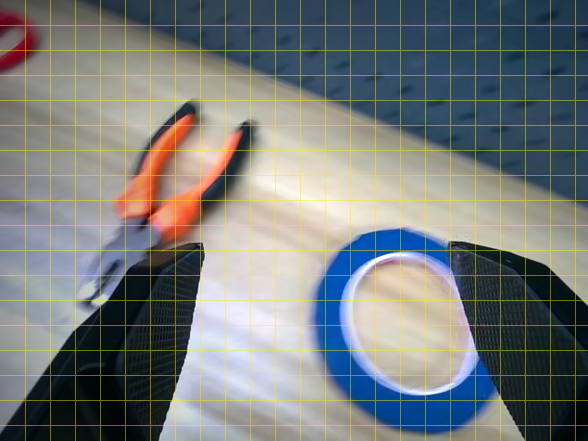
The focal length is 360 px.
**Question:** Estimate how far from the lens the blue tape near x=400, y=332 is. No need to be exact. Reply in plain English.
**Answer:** The camera is separated from the blue tape near x=400, y=332 by 20 cm.

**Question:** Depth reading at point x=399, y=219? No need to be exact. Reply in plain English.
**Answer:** The depth at point x=399, y=219 is 24 cm.

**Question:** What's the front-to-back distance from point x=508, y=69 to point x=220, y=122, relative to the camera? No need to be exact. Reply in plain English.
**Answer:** Along the optical axis, point x=220, y=122 is offset behind point x=508, y=69 by 5 cm.

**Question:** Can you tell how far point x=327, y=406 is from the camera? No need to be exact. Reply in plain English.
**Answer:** From the lens, point x=327, y=406 is about 18 cm away.

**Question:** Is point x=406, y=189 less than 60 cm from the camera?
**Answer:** Yes.

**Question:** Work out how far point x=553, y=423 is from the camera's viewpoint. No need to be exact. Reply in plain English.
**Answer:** From the lens, point x=553, y=423 is about 6 cm away.

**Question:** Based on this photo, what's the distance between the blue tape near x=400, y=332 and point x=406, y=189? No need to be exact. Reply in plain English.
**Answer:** distance from the blue tape near x=400, y=332 to point x=406, y=189 is roughly 10 cm

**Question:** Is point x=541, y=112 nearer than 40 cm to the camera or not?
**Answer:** Yes.

